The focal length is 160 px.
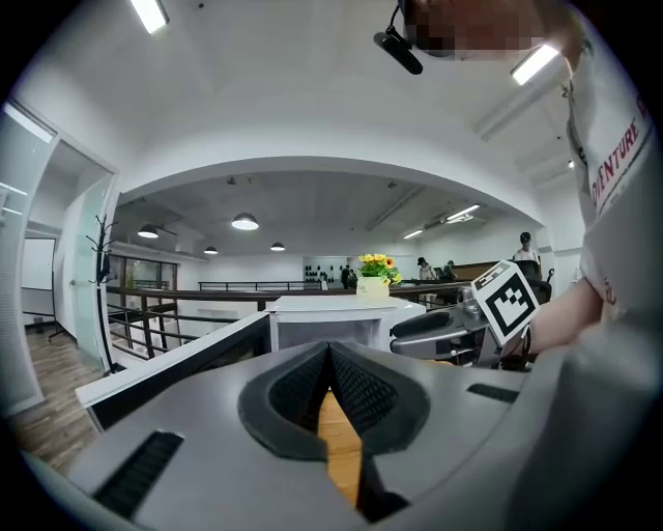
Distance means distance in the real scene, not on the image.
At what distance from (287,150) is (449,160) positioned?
6.011 ft

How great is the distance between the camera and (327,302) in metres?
0.480

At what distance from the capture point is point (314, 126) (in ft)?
3.899

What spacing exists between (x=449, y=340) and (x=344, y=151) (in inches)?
60.16

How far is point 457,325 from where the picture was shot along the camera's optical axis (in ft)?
0.515

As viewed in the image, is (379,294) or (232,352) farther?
(379,294)

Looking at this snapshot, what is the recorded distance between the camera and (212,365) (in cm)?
15.5

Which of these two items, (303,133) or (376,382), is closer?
(376,382)

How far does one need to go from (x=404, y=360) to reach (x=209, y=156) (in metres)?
1.865

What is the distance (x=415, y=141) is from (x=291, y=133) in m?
1.328

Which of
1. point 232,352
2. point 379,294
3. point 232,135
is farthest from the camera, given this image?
point 232,135

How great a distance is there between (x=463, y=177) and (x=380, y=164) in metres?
1.170

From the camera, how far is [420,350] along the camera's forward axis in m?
0.155

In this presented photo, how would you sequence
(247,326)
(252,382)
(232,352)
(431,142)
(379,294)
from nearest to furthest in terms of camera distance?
(252,382) → (232,352) → (247,326) → (379,294) → (431,142)

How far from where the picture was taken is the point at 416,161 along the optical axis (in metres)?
1.315

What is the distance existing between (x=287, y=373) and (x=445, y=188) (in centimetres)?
226.9

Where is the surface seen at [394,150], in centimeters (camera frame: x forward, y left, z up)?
(128.3, -63.2, 113.6)

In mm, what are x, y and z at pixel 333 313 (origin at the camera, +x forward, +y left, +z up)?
(375, -7, -119)

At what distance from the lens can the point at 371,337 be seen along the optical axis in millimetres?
435

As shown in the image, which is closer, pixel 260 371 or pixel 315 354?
pixel 260 371

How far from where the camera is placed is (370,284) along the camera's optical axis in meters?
0.527

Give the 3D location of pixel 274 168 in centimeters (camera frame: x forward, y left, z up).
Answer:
(126.1, 51.8, 89.3)

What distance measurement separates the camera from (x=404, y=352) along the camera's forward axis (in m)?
0.162
